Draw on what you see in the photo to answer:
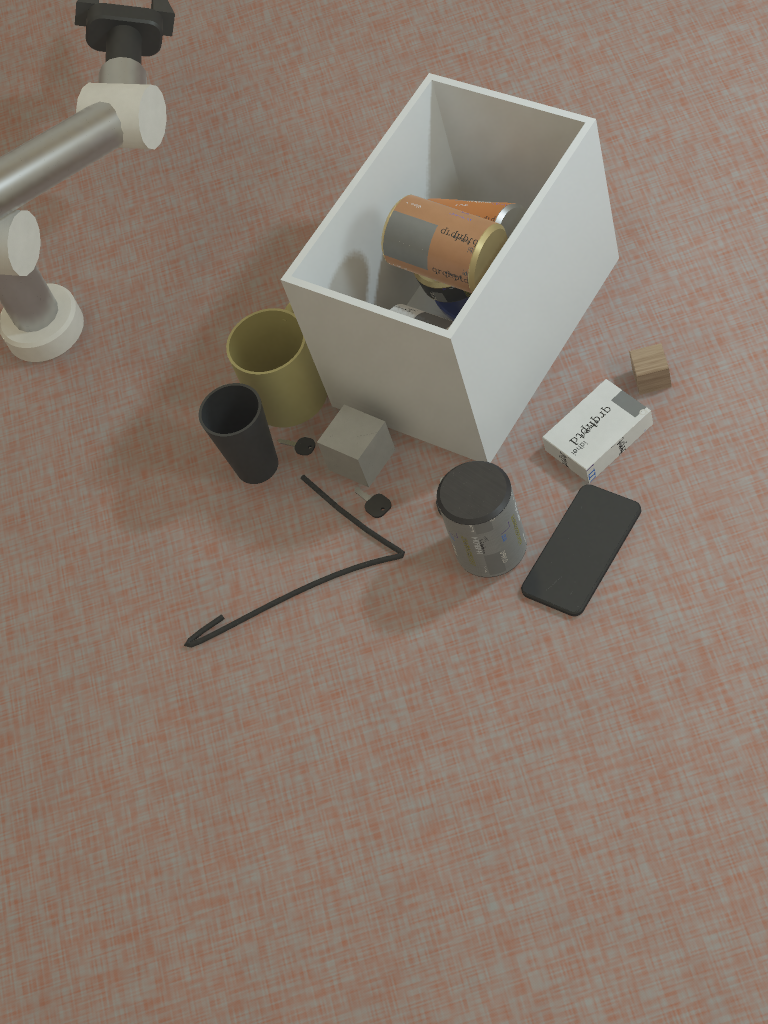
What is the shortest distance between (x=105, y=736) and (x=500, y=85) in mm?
933

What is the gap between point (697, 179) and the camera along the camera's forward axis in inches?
82.02

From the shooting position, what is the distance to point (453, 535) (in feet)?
5.94

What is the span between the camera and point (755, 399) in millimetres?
1908

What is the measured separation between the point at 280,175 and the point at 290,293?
41.9cm

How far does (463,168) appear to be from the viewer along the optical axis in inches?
80.71

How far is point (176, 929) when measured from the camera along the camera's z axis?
1.73 m

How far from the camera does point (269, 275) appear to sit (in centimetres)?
214.4

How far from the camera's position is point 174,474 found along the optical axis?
6.621 ft

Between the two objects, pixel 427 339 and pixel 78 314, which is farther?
pixel 78 314

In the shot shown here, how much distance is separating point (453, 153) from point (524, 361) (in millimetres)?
275

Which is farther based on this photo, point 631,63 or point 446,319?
point 631,63

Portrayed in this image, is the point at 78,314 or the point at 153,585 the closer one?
the point at 153,585

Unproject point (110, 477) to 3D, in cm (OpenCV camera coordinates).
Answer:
(-30.3, -3.8, 203.5)

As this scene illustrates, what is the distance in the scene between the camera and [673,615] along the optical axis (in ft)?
5.89

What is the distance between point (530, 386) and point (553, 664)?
327mm

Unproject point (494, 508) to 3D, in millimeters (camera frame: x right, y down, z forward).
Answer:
(107, -3, 1773)
